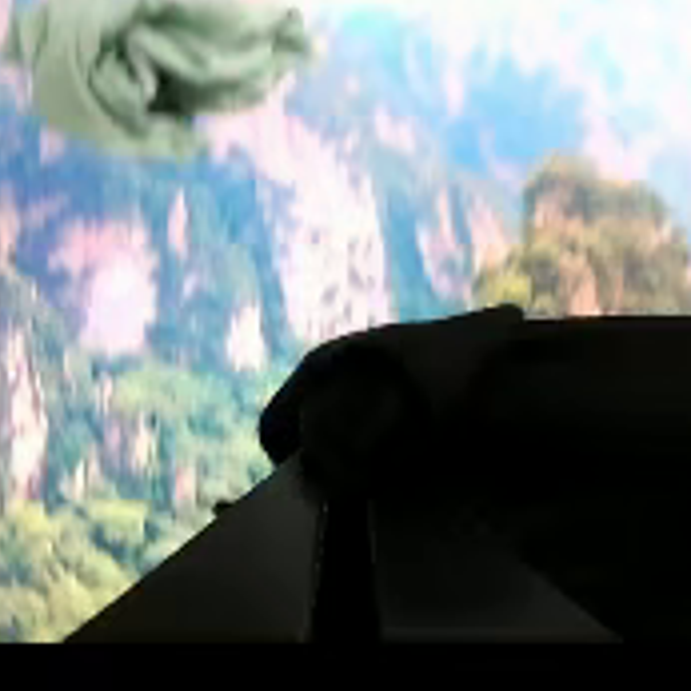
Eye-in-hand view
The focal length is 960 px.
Please verify whether the lens is less than 150 cm from the point at (241, 173). Return JSON.
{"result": true}
Determine whether the point at (45, 353) is located at a distance greater than 30 cm from the camera. Return JSON.
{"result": true}
Is distance camera to the point at (145, 293) smaller than 45 cm? Return JSON.
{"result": false}
Depth comparison between the point at (25, 21) and the point at (205, 385): which is farther? Return JSON.
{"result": "point at (25, 21)"}
Tell me the distance between the camera and the point at (681, 277). I need it in cm. Return JSON.
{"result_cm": 81.9}
